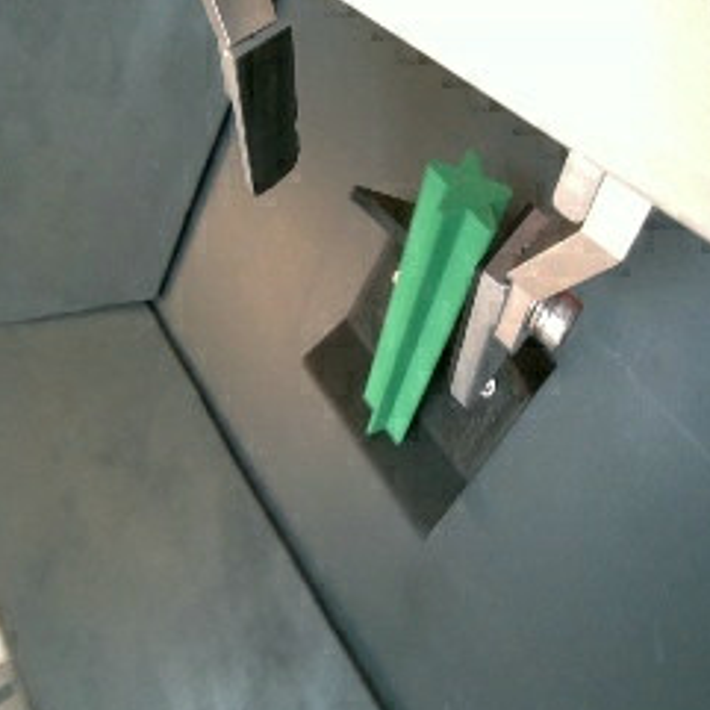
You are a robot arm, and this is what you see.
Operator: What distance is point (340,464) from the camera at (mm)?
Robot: Roughly 355 mm.
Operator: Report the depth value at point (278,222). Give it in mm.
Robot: About 365 mm from the camera.
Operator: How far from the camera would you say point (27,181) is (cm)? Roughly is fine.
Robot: 39 cm or so.
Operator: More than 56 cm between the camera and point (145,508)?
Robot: Nope.
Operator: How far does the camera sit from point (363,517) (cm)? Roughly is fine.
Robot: 35 cm or so.
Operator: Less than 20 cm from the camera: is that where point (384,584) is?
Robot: Nope.
